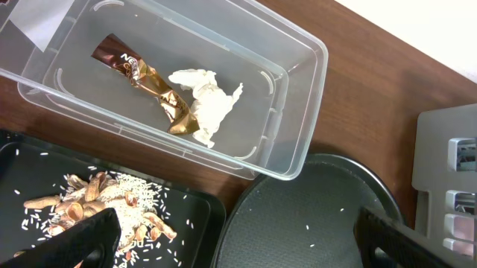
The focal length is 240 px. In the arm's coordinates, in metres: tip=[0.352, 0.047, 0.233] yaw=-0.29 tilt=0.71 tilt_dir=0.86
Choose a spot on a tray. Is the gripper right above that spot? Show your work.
Tray: at (32, 170)
Spot straight below the gripper: (177, 190)
Offset right in the picture ≈ -0.160 m
Offset up in the picture ≈ 0.022 m
Picture right, in the arm's axes = (cos(yaw), sin(yaw)) = (cos(-0.29), sin(-0.29)) = (0.958, -0.286)
Picture up, in the arm's axes = (-sin(yaw), cos(yaw)) = (0.286, 0.958)
Move = offset right × picture right + offset up × picture up = -0.160 × (0.958, -0.286) + 0.022 × (0.286, 0.958) = (-0.147, 0.067) m
Target = tip + move = (0.352, 0.047) + (-0.147, 0.067) = (0.205, 0.114) m
Distance to move = √((-0.147)² + 0.067²) = 0.162 m
Lined up (within 0.02 m)? 0.162 ≥ 0.02, so no
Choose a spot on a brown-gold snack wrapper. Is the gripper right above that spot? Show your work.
Brown-gold snack wrapper: at (113, 53)
Spot straight below the gripper: (177, 190)
Offset right in the picture ≈ -0.085 m
Offset up in the picture ≈ 0.157 m
Picture right, in the arm's axes = (cos(yaw), sin(yaw)) = (cos(-0.29), sin(-0.29)) = (0.958, -0.286)
Picture up, in the arm's axes = (-sin(yaw), cos(yaw)) = (0.286, 0.958)
Move = offset right × picture right + offset up × picture up = -0.085 × (0.958, -0.286) + 0.157 × (0.286, 0.958) = (-0.037, 0.175) m
Target = tip + move = (0.352, 0.047) + (-0.037, 0.175) = (0.315, 0.222) m
Distance to move = √((-0.037)² + 0.175²) = 0.179 m
Lined up (within 0.02 m)? 0.179 ≥ 0.02, so no
